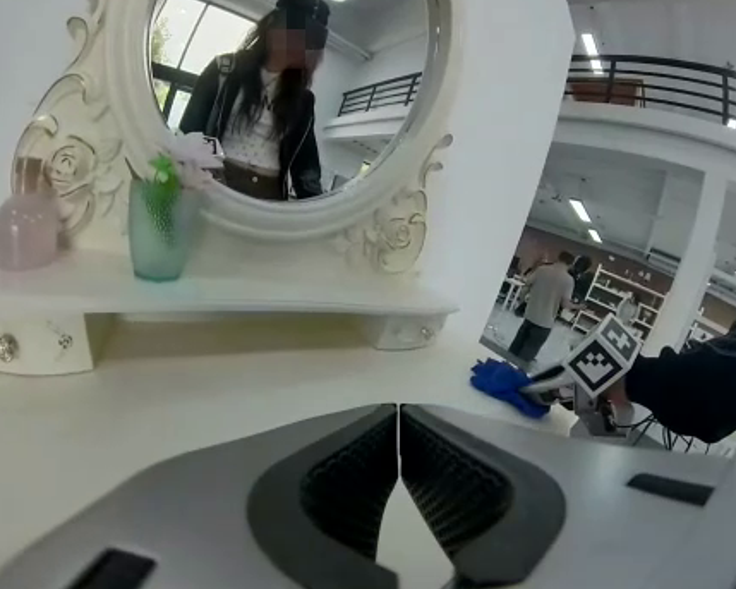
Of pixel [436, 328] and pixel [450, 400], the one sitting further away is pixel [436, 328].
Checking the cloth near [508, 388] against pixel [524, 181], the one with less depth is the cloth near [508, 388].
The distance from the camera to pixel [522, 196] is 751 millimetres.
A straight line from the cloth near [508, 388] to pixel [522, 196] would be 683 millimetres long.
Along the camera's viewing axis, pixel [220, 352] is 316 millimetres out.
For pixel [187, 163] versus pixel [381, 328], the deeper object is pixel [381, 328].
